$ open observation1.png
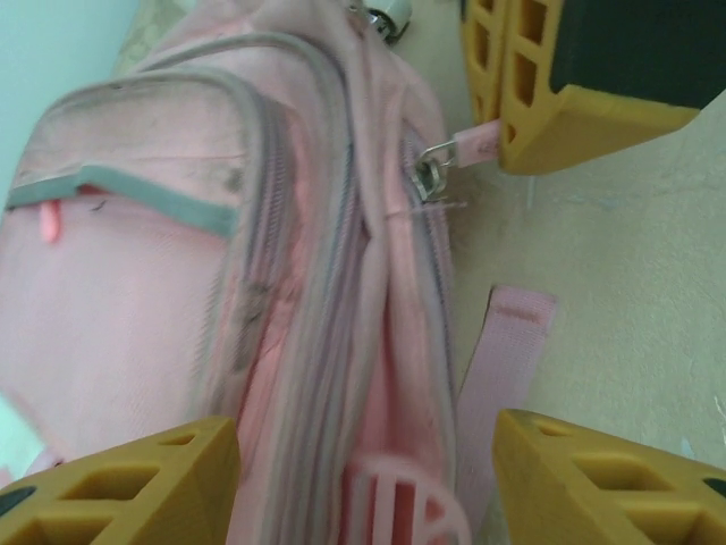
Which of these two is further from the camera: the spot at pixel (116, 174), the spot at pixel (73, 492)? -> spot at pixel (116, 174)
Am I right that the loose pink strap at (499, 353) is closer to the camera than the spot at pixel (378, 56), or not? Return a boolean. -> False
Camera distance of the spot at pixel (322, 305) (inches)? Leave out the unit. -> 4.5
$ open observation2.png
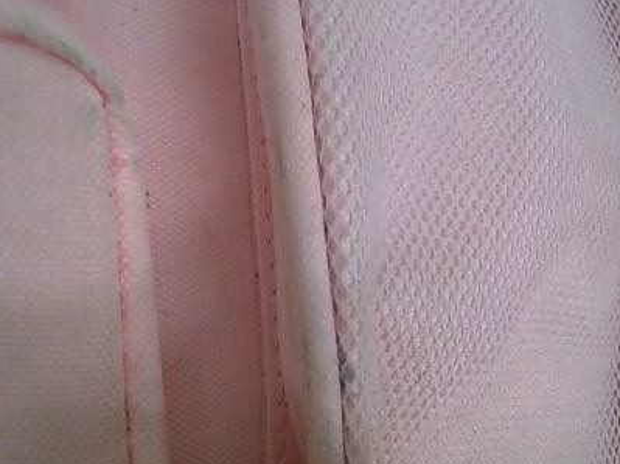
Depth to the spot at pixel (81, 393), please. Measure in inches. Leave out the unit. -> 3.4
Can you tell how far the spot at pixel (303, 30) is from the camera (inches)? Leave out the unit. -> 3.2
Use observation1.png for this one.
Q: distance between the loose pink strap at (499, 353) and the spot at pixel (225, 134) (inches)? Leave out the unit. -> 5.4
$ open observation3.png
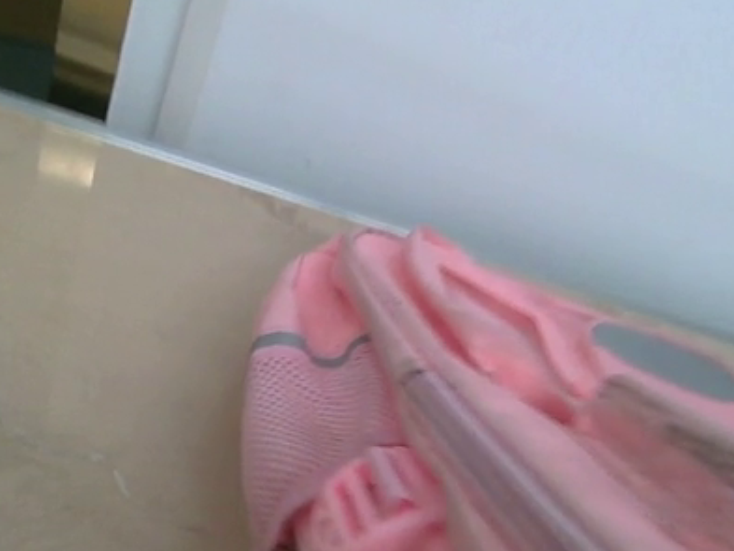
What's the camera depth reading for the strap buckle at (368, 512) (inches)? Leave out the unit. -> 9.7
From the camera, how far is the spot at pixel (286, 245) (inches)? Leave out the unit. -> 19.1
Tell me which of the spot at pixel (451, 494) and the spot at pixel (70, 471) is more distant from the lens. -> spot at pixel (70, 471)
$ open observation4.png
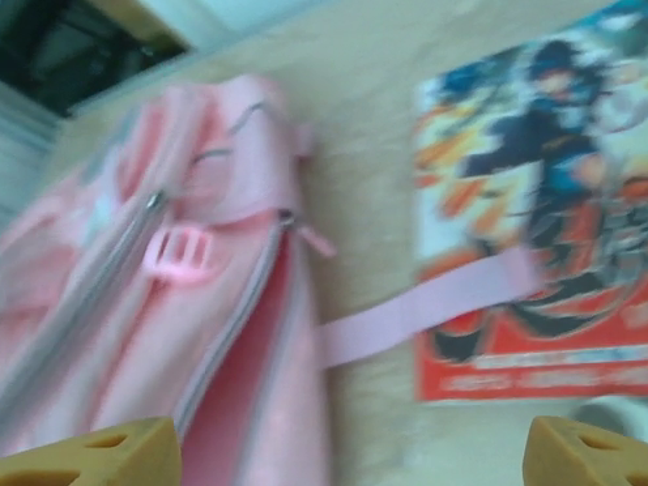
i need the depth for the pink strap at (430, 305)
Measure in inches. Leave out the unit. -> 10.8
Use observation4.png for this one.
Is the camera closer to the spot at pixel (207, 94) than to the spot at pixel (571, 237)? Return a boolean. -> False
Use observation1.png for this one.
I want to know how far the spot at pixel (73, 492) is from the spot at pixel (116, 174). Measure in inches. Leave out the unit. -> 5.5
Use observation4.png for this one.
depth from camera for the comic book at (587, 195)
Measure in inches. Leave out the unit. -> 9.6
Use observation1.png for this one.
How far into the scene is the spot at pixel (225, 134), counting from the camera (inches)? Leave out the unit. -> 5.5
